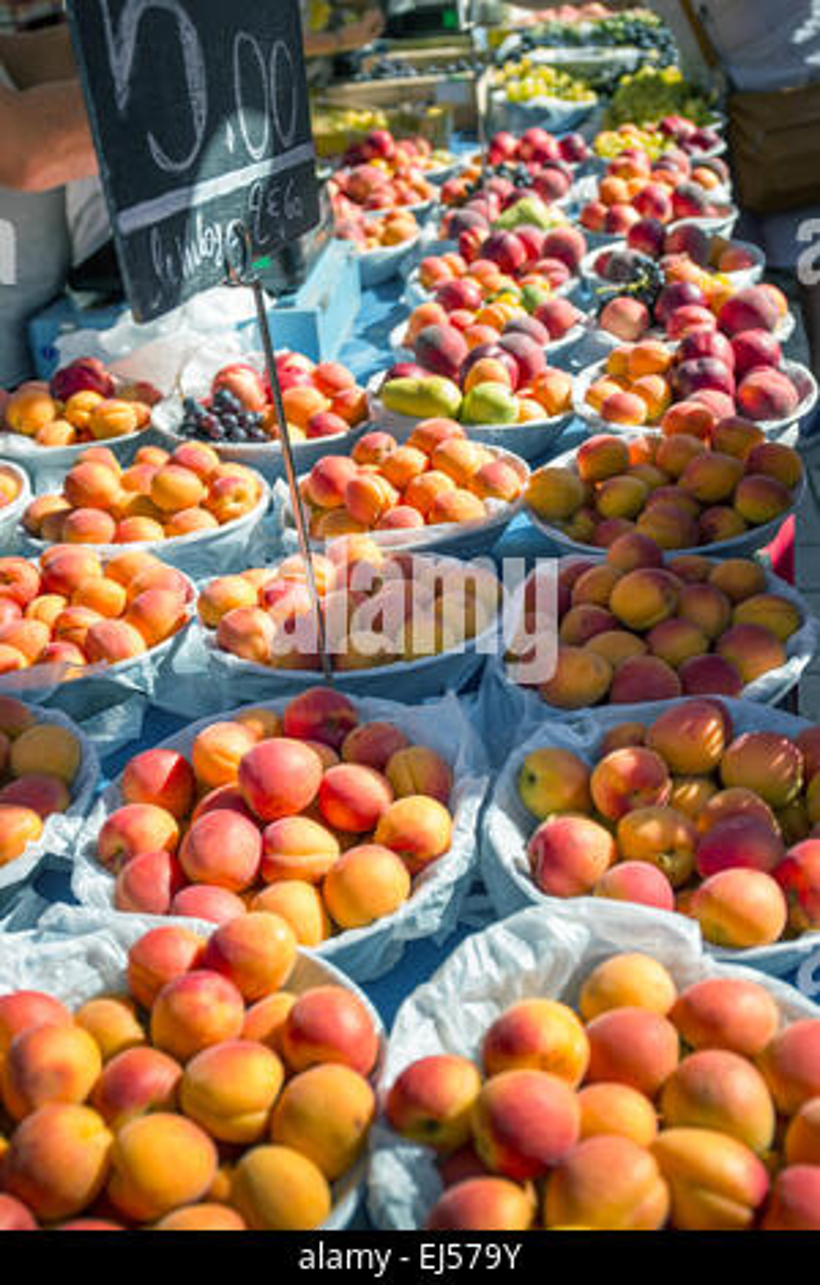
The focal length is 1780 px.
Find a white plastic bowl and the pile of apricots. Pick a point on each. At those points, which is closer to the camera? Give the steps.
White plastic bowl: at (706, 550), depth ≈ 126.8 cm
Pile of apricots: at (280, 821), depth ≈ 99.4 cm
Comparison: 99.4 < 126.8
Closer to the camera: pile of apricots
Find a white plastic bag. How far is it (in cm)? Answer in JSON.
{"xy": [433, 878], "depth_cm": 98.1}
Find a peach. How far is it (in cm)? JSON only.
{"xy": [608, 1187], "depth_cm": 76.9}
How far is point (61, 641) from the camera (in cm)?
121.8
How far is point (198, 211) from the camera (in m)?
1.032
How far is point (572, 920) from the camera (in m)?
0.914
